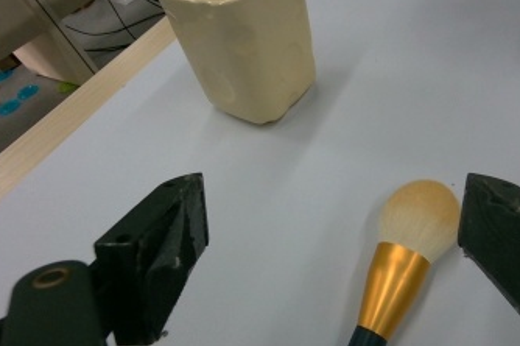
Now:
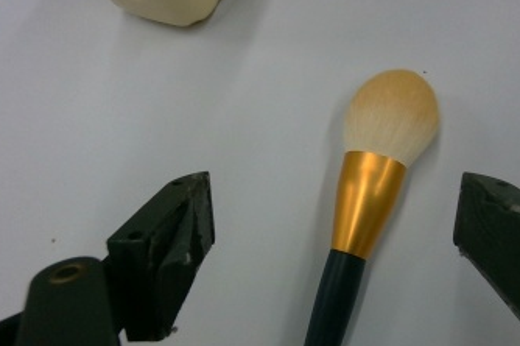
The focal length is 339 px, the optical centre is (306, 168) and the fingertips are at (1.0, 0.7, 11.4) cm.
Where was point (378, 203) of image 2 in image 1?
[402, 290]
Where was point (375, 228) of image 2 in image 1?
[398, 313]
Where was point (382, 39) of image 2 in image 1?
[418, 153]
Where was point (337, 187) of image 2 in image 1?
[367, 272]
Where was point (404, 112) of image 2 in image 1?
[430, 215]
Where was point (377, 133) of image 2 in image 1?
[407, 229]
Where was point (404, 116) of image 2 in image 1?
[430, 218]
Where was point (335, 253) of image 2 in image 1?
[360, 329]
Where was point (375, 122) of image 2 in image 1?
[406, 220]
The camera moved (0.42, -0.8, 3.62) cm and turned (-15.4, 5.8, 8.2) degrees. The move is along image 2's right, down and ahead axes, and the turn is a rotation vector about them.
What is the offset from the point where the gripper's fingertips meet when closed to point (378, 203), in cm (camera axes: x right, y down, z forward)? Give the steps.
Match in image 1: (402, 290)
Lens distortion: small
Without the rotation = (402, 290) rotated by (15.4, -5.8, -8.2) degrees = (371, 181)
Shift in y = 181 − 203 = -22 px
Pixels from centre = 181 − 168 = 13 px
Depth = (focal length × move down − pixels from centre × move ahead) ÷ shift = (339 × (-0.8) − 13 × 3.62) ÷ (-22) = (-271.2 − 47.06) ÷ (-22) = -318.26 ÷ (-22) = 14.5 cm
Right of the camera = (x − centre x) × depth ÷ focal length = (378 − 306) × 14.5 ÷ 339 = 3.1 cm
Down from the camera = (y − centre y) × depth ÷ focal length = (203 − 168) × 14.5 ÷ 339 = 1.5 cm
From the fingertips = (right, down, depth) − fingertips = (3.1, 1.5, 14.5) − (1.0, 0.7, 11.4) = (2.1, 0.8, 3.1) cm
Would closing now pinch that exact spot? no
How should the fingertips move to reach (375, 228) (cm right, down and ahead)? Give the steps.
Match in image 1: (398, 313)
Lens distortion: small
Without the rotation = (398, 313) rotated by (15.4, -5.8, -8.2) degrees = (369, 202)
Shift in y = 202 − 228 = -26 px
Pixels from centre = 202 − 168 = 34 px
Depth = (focal length × move down − pixels from centre × move ahead) ÷ shift = (339 × (-0.8) − 34 × 3.62) ÷ (-26) = (-271.2 − 123.08) ÷ (-26) = -394.28 ÷ (-26) = 15.2 cm
Right of the camera = (x − centre x) × depth ÷ focal length = (375 − 306) × 15.2 ÷ 339 = 3.1 cm
Down from the camera = (y − centre y) × depth ÷ focal length = (228 − 168) × 15.2 ÷ 339 = 2.7 cm
From the fingertips = (right, down, depth) − fingertips = (3.1, 2.7, 15.2) − (1.0, 0.7, 11.4) = (2.1, 2.0, 3.8) cm
Would closing now pinch that exact spot? no
